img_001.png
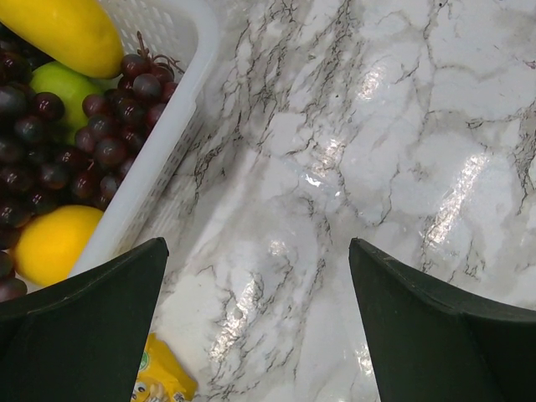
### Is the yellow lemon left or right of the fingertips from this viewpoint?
Left.

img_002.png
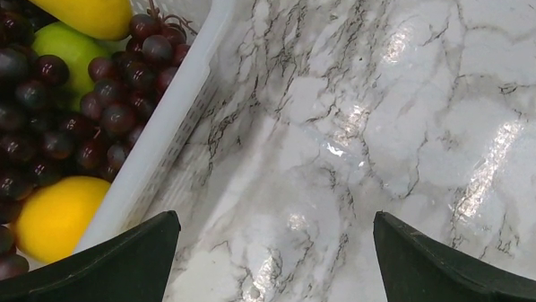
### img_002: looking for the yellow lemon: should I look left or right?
Left.

